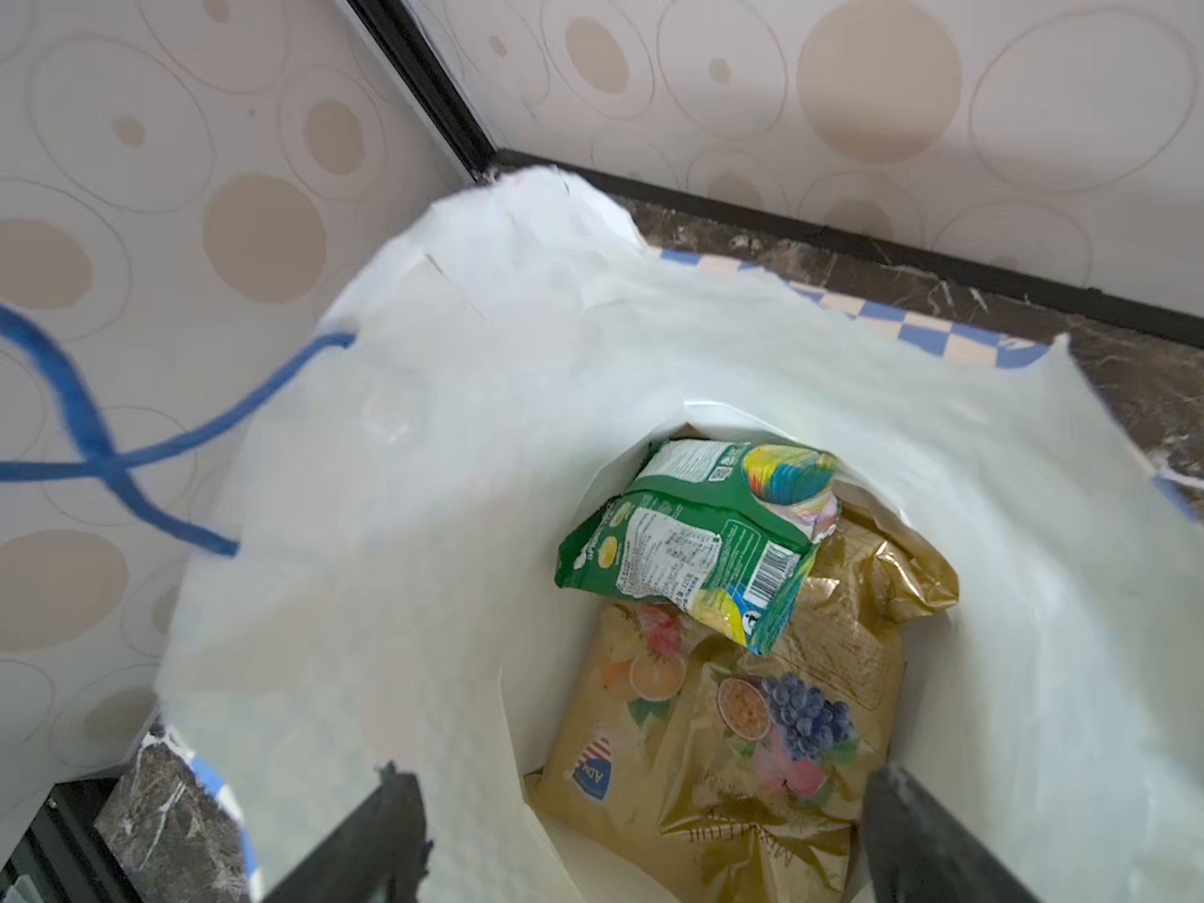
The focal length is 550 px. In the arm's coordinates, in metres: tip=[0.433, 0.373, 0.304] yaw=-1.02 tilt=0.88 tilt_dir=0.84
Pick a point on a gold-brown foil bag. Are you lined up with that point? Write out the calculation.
Gold-brown foil bag: at (747, 747)
Going straight down, the gripper lands at: (778, 734)
Offset right in the image ≈ -0.017 m
Offset up in the image ≈ -0.006 m
Image right, in the arm's axes = (cos(yaw), sin(yaw)) = (cos(-1.02), sin(-1.02)) = (0.523, -0.852)
Image up, in the arm's axes = (-sin(yaw), cos(yaw)) = (0.852, 0.523)
Move = offset right × image right + offset up × image up = -0.017 × (0.523, -0.852) + (-0.006) × (0.852, 0.523) = (-0.014, 0.011) m
Target = tip + move = (0.433, 0.373) + (-0.014, 0.011) = (0.419, 0.384) m
Length of the move = √((-0.014)² + 0.011²) = 0.018 m
Lined up (within 0.02 m)? 0.018 < 0.02, so yes
